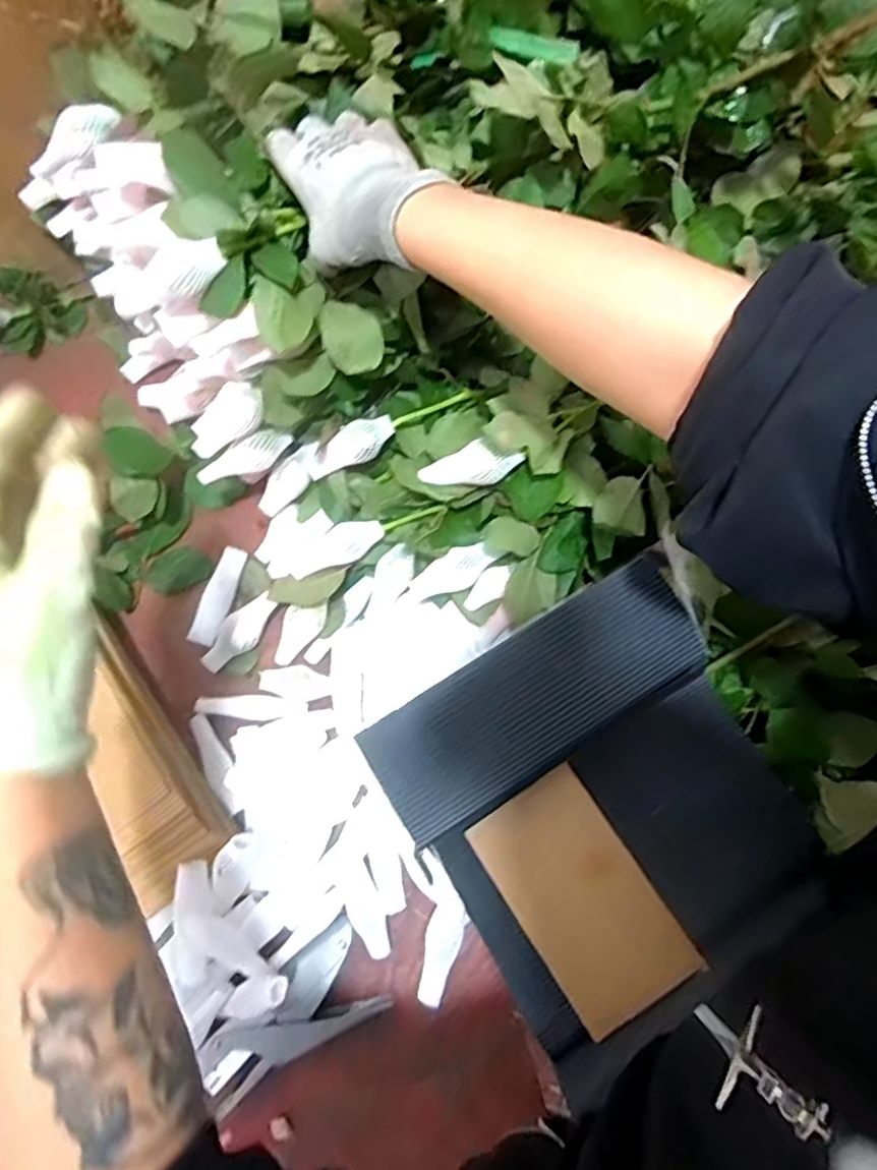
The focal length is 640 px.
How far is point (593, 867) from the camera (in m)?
0.343
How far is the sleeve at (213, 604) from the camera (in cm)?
57.2
